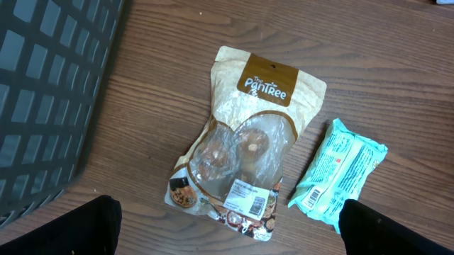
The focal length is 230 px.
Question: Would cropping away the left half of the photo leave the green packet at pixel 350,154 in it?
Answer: Yes

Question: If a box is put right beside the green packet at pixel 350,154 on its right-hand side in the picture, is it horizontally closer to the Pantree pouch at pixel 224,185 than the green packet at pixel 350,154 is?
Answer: No

